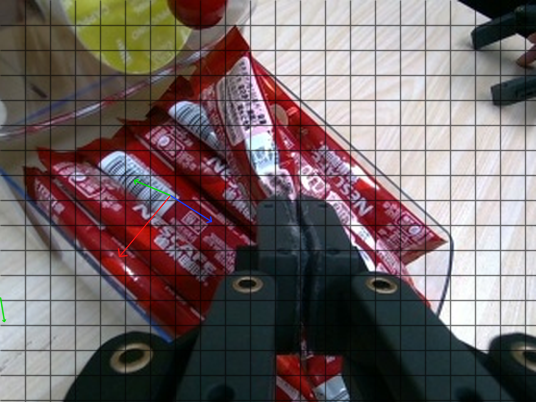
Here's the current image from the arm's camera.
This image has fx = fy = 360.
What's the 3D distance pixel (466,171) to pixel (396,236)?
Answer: 6.2 inches
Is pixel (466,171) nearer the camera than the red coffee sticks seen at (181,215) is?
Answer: nope
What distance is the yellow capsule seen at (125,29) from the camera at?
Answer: 4.3 inches
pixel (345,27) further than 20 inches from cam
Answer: nope
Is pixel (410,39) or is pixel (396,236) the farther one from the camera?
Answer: pixel (410,39)
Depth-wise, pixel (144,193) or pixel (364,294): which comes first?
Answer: pixel (364,294)
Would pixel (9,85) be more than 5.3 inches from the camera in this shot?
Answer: nope
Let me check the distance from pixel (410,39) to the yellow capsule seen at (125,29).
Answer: 14.3 inches
